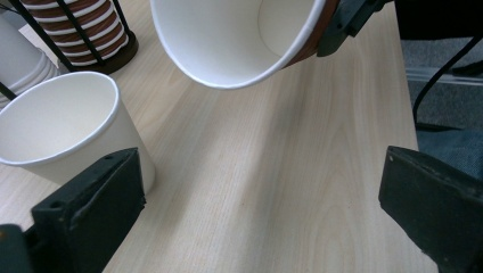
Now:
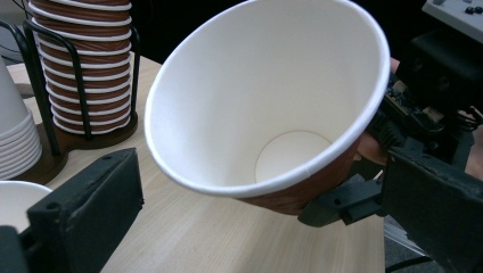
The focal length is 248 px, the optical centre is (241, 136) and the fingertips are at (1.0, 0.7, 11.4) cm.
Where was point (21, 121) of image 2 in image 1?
[38, 61]
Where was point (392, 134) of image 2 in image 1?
out of view
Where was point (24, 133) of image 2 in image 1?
[47, 72]
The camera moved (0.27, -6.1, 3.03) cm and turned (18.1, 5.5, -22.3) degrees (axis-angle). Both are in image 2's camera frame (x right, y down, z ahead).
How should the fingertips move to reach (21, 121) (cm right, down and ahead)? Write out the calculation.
Same point in image 1: (38, 61)
Lens distortion: small
With the camera's turn undone = (38, 61) rotated by (-18.1, -5.5, 22.3) degrees = (47, 63)
Disparity in y = 63 - 121 = -58 px
Pixels from centre = 63 - 136 = -73 px
Depth = (focal length * move down - pixels from centre * move ahead) / disparity = (248 * (-6.1) - (-73) * 3.03) / (-58) = (-1512.8 - (-221.19)) / (-58) = -1291.61 / (-58) = 22.3 cm
Right of the camera: about -20.1 cm
Down from the camera: about -1.4 cm
From the fingertips = (right, down, depth) - fingertips = (-20.1, -1.4, 22.3) - (1.0, 0.7, 11.4) = (-21.1, -2.1, 10.9) cm
Between the fingers? no
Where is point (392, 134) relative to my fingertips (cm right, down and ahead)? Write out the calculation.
Same point in image 1: out of view, so can't triangulate
Depth: about 15.5 cm
Right of the camera = (x - centre x) * depth / focal length = (392 - 241) * 15.5 / 248 = 9.4 cm
Down from the camera = (y - centre y) * depth / focal length = (134 - 136) * 15.5 / 248 = -0.1 cm
From the fingertips = (right, down, depth) - fingertips = (9.4, -0.1, 15.5) - (1.0, 0.7, 11.4) = (8.4, -0.8, 4.1) cm
Between the fingers? no
